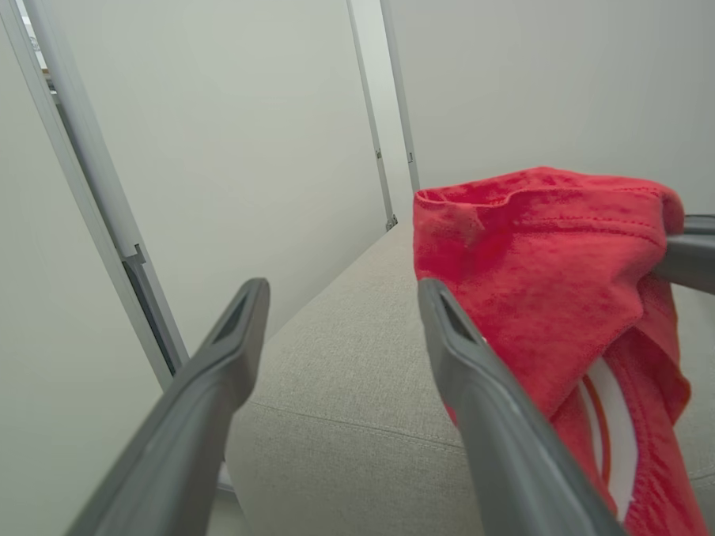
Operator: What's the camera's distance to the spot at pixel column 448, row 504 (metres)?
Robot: Estimated at 0.326 m.
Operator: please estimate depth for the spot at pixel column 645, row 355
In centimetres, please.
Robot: Close to 16.4 cm.
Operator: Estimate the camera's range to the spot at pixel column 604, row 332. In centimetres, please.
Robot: Roughly 13.3 cm from the viewpoint.
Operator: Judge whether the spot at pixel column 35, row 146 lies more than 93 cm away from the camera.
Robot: no
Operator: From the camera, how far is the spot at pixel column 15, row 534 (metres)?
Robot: Roughly 0.469 m.
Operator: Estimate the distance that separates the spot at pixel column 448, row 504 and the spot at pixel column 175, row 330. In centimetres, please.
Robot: My estimate is 56.5 cm.
